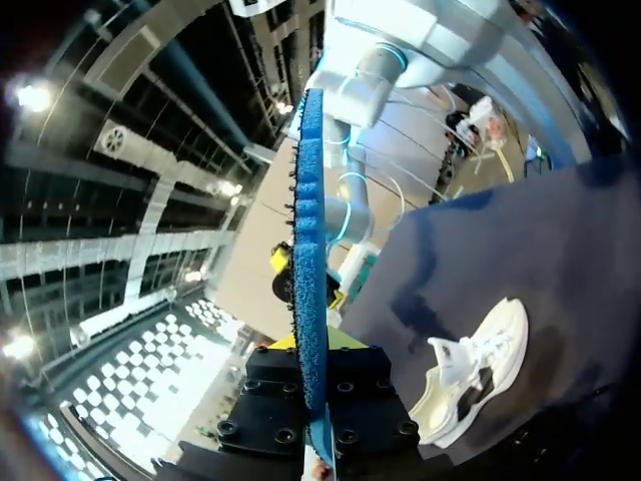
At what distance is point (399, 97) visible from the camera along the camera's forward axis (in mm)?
2102

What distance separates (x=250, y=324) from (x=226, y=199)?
5.883m

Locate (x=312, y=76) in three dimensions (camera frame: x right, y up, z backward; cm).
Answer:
(-1.3, 38.8, -37.4)

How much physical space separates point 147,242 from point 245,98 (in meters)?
4.993

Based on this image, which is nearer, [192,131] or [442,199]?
[442,199]

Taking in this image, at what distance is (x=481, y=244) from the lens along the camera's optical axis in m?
0.415

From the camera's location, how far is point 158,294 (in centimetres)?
591.6

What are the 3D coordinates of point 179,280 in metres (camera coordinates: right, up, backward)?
(-5.437, -1.355, -6.932)

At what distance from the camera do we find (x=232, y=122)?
16.591ft

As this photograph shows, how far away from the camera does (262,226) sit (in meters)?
2.381

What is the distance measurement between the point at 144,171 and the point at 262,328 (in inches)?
185.08

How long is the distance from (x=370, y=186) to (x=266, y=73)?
18.678 ft

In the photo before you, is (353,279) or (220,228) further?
(220,228)

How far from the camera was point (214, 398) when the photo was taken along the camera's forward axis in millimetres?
5264

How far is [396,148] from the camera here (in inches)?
87.87

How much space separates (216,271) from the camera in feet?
24.681

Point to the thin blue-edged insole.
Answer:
(311, 231)

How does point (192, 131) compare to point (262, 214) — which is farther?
point (192, 131)
